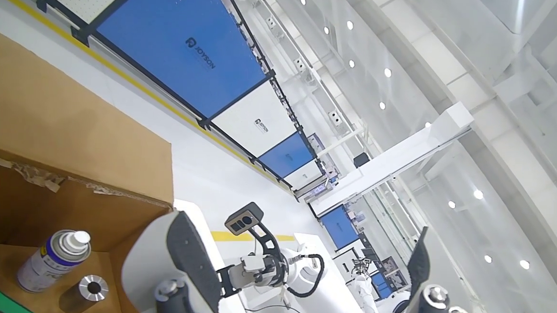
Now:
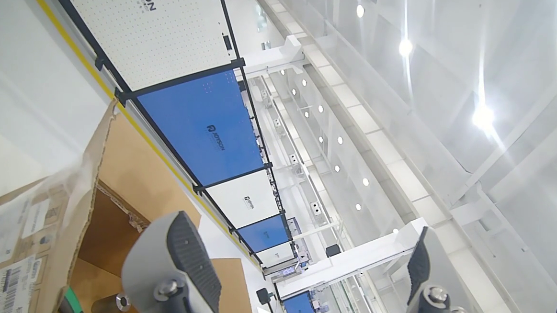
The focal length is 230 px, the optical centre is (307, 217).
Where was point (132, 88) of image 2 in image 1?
[87, 20]
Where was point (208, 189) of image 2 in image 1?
[214, 120]
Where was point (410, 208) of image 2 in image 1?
[445, 94]
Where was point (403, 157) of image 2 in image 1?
[431, 27]
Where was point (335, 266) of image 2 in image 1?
[365, 175]
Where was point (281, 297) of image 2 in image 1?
[318, 214]
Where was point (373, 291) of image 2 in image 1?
[408, 193]
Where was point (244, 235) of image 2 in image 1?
[267, 162]
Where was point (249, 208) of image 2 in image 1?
[263, 132]
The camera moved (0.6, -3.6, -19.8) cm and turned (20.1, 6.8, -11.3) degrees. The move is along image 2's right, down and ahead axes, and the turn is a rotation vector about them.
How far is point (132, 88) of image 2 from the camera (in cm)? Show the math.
Same point in image 1: (87, 20)
Lens distortion: too large to triangulate
Estimated depth: about 201.6 cm
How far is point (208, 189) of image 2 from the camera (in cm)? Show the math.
Same point in image 1: (214, 120)
Lens distortion: small
Corrected for the turn = (214, 120) rotated by (-20.1, -6.8, 11.3) degrees = (204, 185)
Parallax in x = 204 - 208 = -4 px, too small to triangulate
Estimated depth: about 346.1 cm
